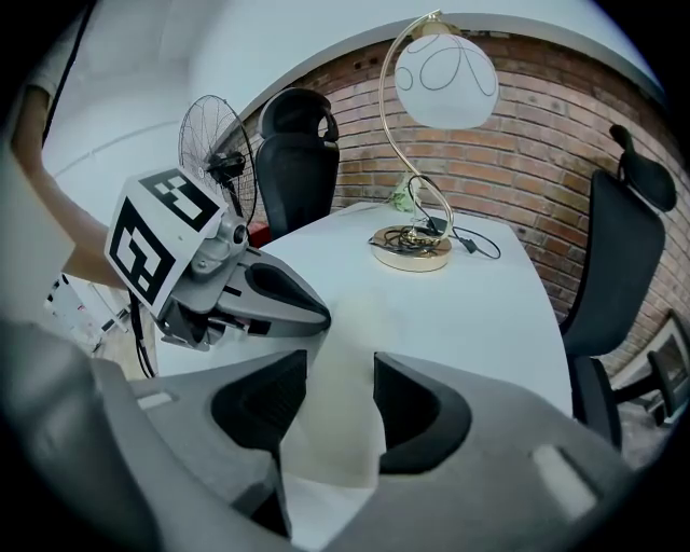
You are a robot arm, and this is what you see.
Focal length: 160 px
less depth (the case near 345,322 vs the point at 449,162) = case near 345,322
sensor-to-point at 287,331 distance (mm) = 148
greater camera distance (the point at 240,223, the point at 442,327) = point at 442,327
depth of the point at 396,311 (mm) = 200
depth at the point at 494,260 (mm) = 264
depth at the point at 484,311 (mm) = 177
